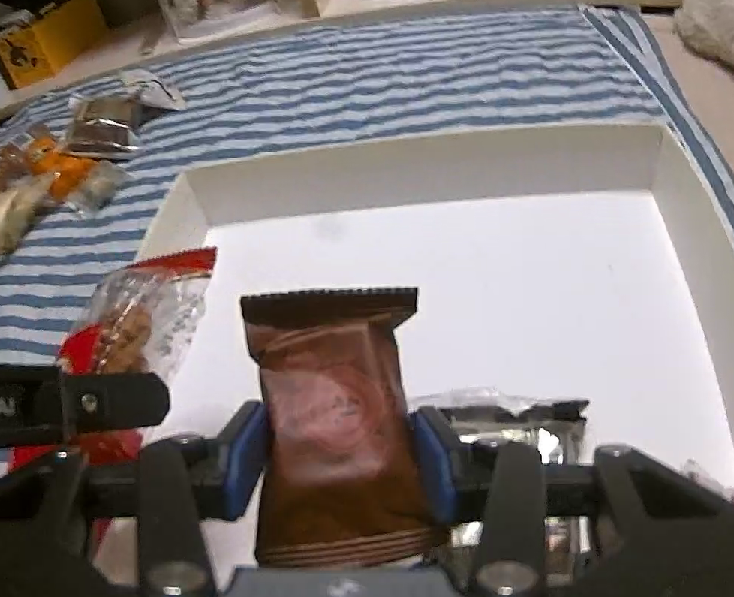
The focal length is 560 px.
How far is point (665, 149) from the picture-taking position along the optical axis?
0.302 meters

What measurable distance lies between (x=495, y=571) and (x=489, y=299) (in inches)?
9.97

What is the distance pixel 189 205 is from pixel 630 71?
372mm

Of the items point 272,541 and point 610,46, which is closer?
point 272,541

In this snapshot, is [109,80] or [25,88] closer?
[109,80]

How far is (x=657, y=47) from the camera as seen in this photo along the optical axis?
0.435 m

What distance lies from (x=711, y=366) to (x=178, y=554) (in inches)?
10.90

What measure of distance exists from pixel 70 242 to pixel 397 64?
325mm

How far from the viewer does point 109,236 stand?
0.401m

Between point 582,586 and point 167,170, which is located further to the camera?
point 167,170

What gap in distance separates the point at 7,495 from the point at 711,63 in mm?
599

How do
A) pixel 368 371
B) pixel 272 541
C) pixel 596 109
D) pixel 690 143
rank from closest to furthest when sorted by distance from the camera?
pixel 272 541, pixel 368 371, pixel 690 143, pixel 596 109

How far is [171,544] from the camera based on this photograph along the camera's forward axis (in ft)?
0.204

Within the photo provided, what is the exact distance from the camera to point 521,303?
29.8 centimetres

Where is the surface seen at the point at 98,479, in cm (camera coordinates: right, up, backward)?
(-4.5, -3.1, -8.2)

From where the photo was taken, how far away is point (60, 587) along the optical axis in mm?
49

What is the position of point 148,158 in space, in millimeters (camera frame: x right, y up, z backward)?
(-193, 124, -457)

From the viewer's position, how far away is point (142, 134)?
0.490 m

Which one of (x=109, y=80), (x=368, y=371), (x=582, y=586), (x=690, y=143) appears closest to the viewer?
(x=582, y=586)

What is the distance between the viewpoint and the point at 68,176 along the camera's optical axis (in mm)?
443

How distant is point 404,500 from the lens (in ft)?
0.410

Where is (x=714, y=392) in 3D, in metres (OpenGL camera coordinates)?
(0.176, -0.048, -0.240)

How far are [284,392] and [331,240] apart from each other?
0.744 ft
